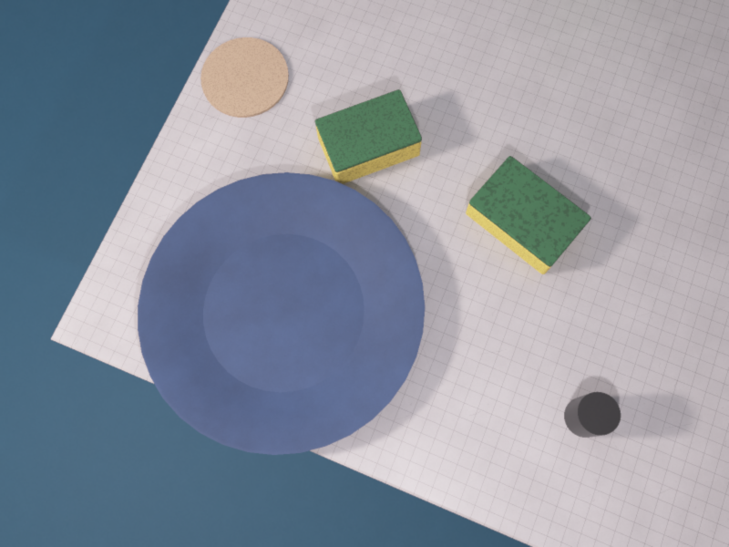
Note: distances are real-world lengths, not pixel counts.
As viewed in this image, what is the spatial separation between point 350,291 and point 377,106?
176 millimetres

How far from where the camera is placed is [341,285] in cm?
66.8

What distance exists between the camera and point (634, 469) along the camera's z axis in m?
0.625

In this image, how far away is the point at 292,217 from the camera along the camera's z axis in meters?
0.682

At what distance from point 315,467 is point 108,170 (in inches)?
32.50

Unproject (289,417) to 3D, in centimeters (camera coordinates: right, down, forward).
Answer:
(-6.6, 12.6, 63.0)

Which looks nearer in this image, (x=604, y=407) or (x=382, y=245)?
(x=604, y=407)

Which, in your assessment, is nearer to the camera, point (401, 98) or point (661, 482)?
point (661, 482)

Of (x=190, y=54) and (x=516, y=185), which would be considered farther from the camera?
(x=190, y=54)

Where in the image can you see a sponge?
(527, 214)

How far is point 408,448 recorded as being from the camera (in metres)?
0.633

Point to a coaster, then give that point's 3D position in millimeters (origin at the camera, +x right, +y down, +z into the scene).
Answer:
(244, 77), at (-121, -198, 727)

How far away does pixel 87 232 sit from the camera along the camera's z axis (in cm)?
163.2

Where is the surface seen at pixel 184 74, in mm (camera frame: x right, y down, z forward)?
(-433, -479, 1732)

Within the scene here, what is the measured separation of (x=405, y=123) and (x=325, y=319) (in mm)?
197

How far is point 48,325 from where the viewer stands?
1.578 m

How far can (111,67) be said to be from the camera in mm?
1741

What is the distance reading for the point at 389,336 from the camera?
646 millimetres

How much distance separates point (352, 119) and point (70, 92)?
4.235 ft

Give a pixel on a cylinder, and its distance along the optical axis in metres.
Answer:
[592,415], 0.593 metres
